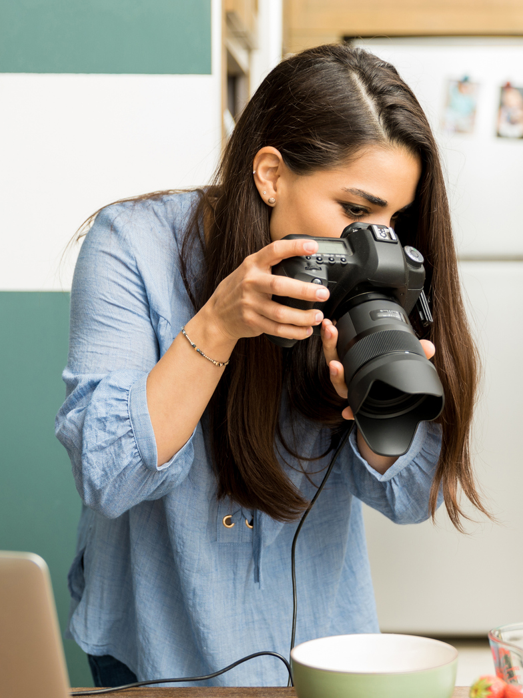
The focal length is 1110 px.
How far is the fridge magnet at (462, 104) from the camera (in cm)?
280.5
